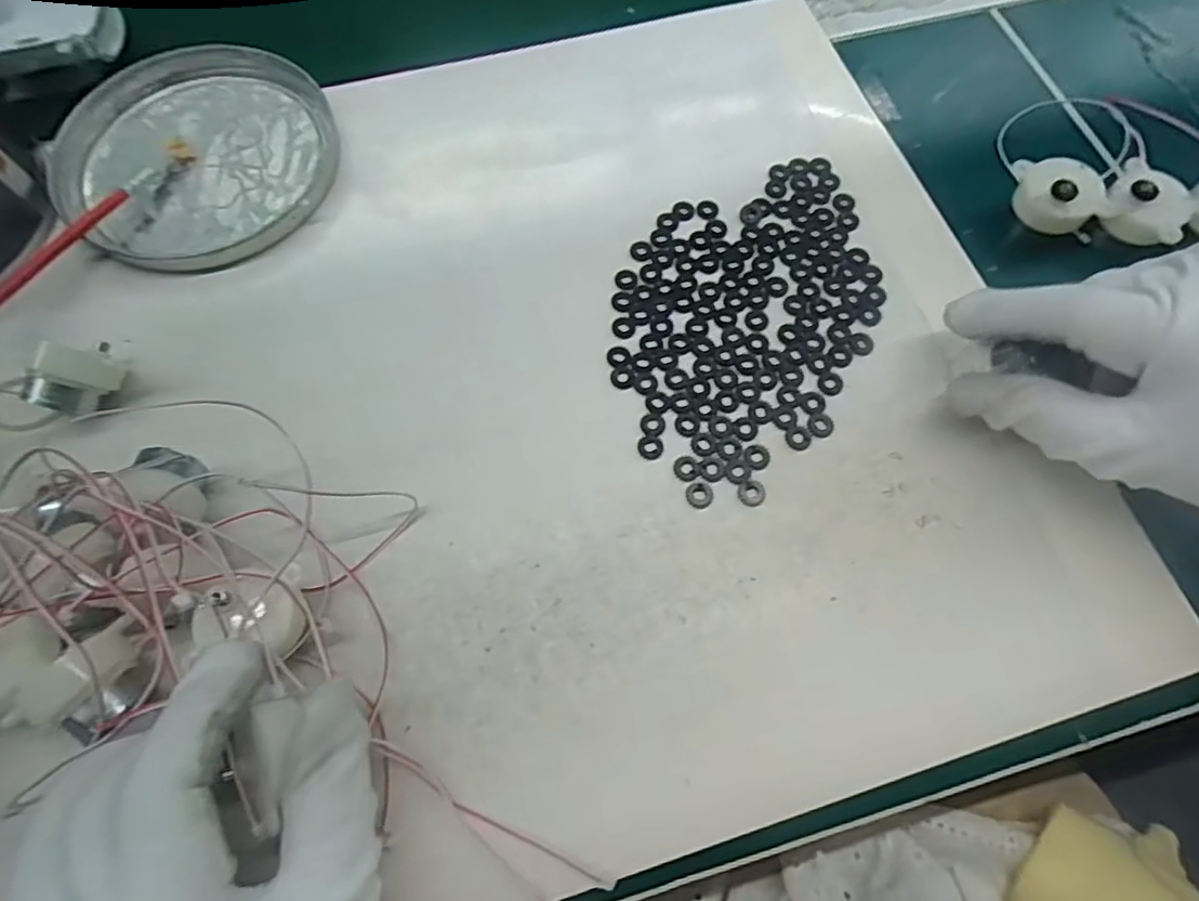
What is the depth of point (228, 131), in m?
0.301
